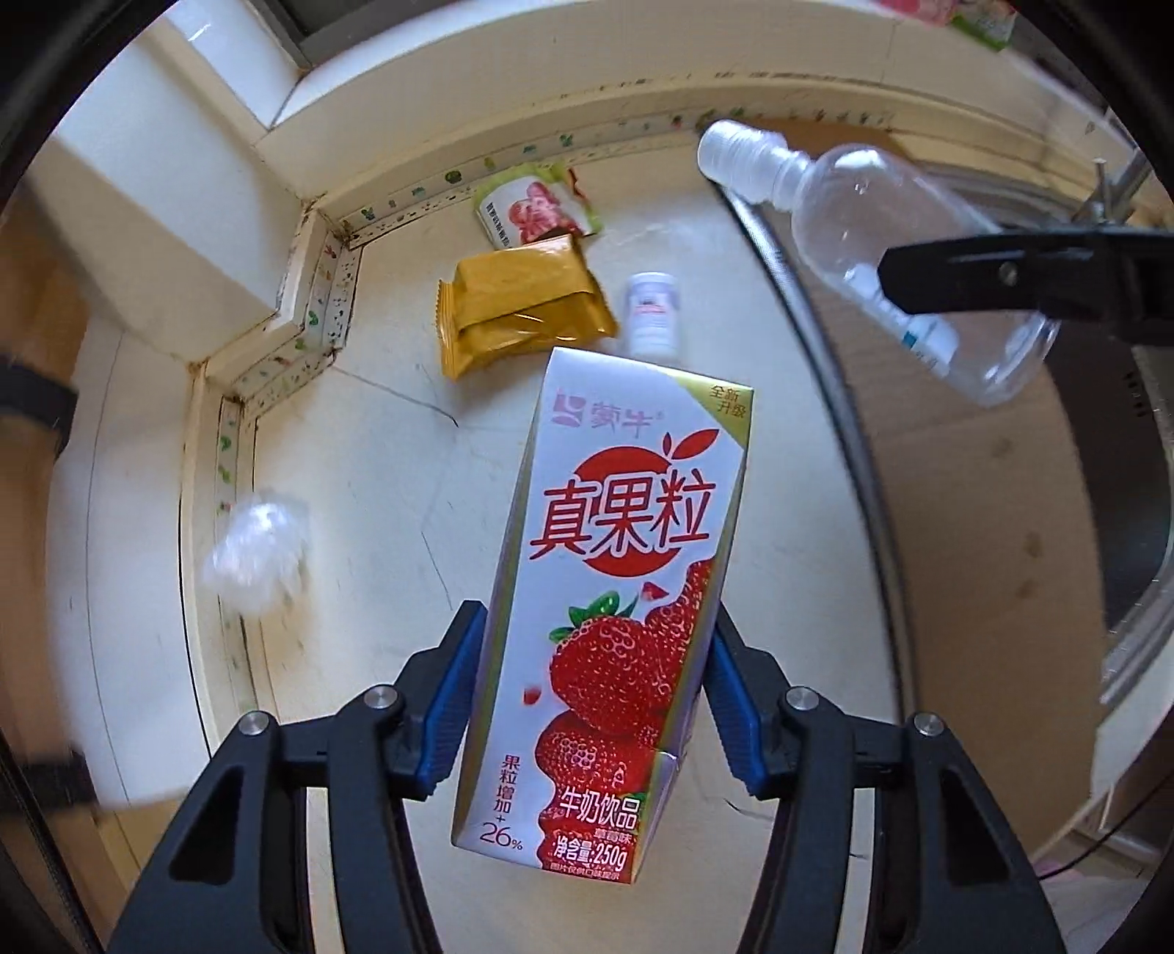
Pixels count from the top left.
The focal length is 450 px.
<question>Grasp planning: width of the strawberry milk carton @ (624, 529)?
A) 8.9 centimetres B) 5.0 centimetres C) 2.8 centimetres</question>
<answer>B</answer>
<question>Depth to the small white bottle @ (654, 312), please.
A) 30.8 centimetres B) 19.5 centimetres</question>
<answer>B</answer>
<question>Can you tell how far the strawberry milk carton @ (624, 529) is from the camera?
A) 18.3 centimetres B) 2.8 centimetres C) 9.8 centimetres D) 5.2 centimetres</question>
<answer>C</answer>
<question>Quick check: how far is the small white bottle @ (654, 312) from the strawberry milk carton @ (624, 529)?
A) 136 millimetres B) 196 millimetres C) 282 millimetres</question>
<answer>A</answer>
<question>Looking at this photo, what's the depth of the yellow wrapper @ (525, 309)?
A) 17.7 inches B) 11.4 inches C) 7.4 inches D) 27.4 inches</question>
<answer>C</answer>
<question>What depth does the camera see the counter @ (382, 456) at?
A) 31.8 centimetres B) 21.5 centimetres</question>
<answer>B</answer>
